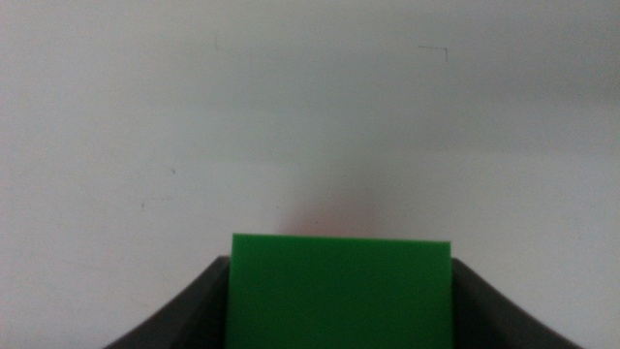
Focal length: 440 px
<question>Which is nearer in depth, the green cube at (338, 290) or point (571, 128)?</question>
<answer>the green cube at (338, 290)</answer>
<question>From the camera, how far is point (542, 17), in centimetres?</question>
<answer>23.3 centimetres</answer>
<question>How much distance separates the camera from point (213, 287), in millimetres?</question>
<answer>97 millimetres</answer>
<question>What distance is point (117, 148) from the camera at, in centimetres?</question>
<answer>19.8 centimetres</answer>
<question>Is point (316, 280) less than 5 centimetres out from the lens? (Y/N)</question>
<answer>N</answer>
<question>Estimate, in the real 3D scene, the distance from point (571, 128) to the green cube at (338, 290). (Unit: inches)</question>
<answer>7.0 inches</answer>
